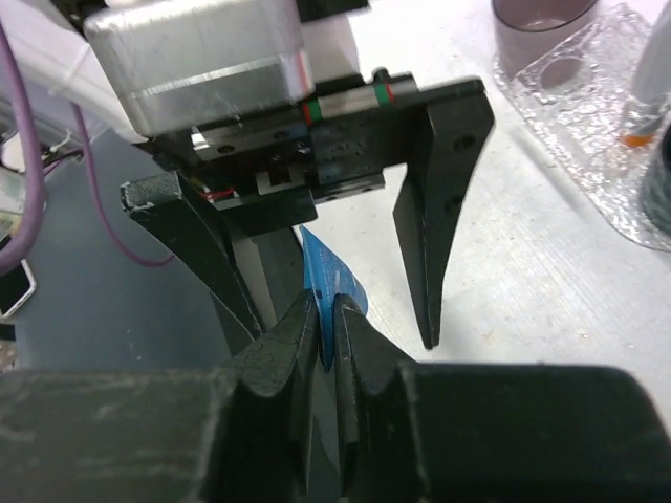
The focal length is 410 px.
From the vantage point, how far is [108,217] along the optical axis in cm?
65.3

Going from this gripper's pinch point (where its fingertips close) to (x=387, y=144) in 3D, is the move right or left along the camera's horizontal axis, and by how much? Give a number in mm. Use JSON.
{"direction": "right", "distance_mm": 23}

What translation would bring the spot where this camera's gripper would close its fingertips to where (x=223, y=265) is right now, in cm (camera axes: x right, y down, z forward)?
(-4.1, -1.2, 1.8)

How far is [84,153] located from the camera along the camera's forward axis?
2.354ft

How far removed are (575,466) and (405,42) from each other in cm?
56.3

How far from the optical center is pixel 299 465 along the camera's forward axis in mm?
68

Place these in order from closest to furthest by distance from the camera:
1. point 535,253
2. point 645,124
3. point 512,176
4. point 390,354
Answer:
point 390,354, point 645,124, point 535,253, point 512,176

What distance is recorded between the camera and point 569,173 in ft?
1.278

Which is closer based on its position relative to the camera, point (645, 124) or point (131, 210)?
point (131, 210)

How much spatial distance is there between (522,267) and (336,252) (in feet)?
0.639

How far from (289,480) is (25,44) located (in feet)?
1.377

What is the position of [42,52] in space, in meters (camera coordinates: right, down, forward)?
(-0.247, -0.167, 0.346)

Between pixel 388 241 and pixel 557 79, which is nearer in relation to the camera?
pixel 557 79

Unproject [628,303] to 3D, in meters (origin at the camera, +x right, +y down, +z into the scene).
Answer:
(0.248, 0.045, 0.343)

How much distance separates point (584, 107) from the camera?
0.397m

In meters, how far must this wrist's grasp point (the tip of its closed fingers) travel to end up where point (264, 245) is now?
0.371

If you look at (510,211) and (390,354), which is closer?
(390,354)

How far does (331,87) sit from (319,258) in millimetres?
57

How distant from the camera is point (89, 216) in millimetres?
675

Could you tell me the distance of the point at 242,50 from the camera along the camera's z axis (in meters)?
0.081

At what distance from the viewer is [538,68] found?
34.7 cm

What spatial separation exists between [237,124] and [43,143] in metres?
0.752

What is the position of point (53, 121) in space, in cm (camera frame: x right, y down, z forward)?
(-46.3, -21.4, 67.6)

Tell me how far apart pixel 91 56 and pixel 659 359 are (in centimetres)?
54.8

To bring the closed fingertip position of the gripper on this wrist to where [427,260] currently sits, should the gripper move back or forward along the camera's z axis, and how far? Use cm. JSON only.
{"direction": "forward", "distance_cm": 2.8}

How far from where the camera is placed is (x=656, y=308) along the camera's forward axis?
0.335 m

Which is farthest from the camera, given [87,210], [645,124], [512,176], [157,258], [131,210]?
[87,210]
